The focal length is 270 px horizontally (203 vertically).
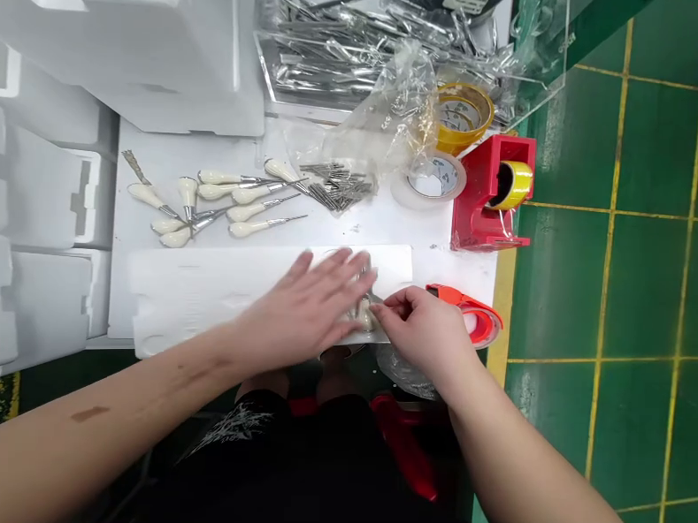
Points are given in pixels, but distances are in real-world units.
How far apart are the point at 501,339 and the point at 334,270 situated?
1.299 feet

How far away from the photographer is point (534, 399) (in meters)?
0.489

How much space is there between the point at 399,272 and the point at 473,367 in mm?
167

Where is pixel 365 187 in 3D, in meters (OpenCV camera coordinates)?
(0.027, -0.154, 0.445)

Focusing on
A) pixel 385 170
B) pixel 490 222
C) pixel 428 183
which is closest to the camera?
pixel 385 170

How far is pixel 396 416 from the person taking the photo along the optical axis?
97.5 cm

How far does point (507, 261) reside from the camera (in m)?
0.478

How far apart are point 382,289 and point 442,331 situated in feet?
0.386

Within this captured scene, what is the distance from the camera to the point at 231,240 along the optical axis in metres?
0.445

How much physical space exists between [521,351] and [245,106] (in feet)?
2.216

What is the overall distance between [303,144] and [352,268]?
0.290m

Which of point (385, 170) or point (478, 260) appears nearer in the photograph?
point (385, 170)

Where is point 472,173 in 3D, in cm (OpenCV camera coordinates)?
(19.4, -18.2, 42.6)

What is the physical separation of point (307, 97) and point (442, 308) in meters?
0.451

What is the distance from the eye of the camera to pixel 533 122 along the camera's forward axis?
49.5cm

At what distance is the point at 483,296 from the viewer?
0.473m

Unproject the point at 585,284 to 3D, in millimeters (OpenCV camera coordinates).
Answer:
(472, 60, 507)

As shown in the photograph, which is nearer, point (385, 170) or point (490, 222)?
point (385, 170)

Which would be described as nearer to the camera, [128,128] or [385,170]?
[385,170]

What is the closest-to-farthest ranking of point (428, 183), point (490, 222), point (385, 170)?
point (385, 170)
point (490, 222)
point (428, 183)

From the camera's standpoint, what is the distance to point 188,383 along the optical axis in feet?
0.705

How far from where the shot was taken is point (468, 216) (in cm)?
41.9

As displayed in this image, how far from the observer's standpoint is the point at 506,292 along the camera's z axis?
480mm
